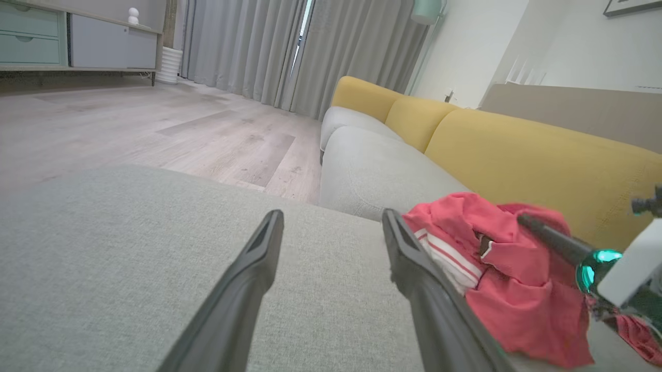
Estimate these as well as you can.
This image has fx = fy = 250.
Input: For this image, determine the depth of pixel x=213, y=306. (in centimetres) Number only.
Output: 6.1
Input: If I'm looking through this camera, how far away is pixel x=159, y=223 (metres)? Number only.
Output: 0.267
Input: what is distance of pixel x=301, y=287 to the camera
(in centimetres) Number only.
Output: 24.0
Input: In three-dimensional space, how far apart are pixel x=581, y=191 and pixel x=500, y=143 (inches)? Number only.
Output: 15.9
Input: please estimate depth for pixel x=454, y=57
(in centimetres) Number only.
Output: 224.9
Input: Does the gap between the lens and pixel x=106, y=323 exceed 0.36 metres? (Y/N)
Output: N
